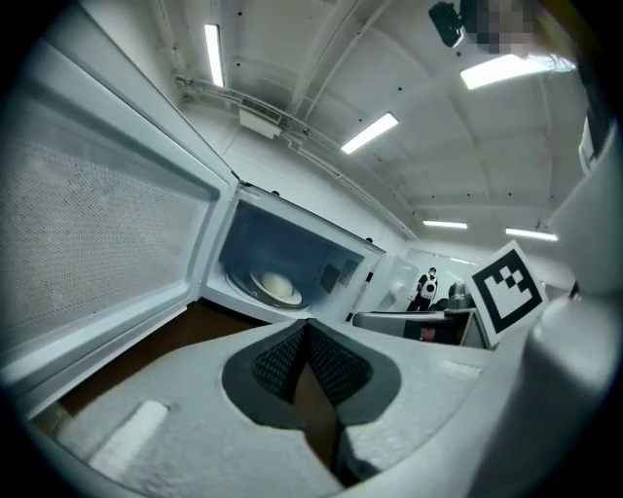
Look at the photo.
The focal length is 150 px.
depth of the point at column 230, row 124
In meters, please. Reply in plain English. Roughly 2.62 metres from the viewpoint.
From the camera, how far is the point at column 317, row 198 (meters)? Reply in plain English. 3.53 metres, roughly.
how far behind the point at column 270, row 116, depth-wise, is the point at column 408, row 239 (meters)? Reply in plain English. By about 2.37 metres.
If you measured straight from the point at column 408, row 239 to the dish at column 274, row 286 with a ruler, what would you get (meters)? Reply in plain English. Just about 5.70 metres.
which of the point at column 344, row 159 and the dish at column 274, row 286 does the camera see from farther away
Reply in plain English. I think the point at column 344, row 159.
